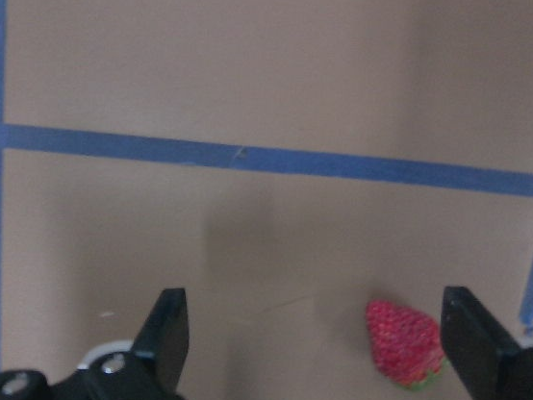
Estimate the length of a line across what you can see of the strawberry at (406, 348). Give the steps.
Actual span ≈ 3.2 cm
Edges: (400, 305), (413, 388)
Apparent span = √((413 − 400)² + (388 − 305)²) = 84 px
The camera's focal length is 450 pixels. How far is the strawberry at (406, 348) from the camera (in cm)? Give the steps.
Depth = focal length × actual span / apparent span = 450 × 3.2 / 84 = 17.1 cm
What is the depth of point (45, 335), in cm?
19.6
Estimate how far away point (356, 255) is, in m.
0.194
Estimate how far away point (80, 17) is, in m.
0.172
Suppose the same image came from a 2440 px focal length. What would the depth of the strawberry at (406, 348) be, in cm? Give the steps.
Depth = focal length × actual span / apparent span = 2440 × 3.2 / 84 = 93.0 cm
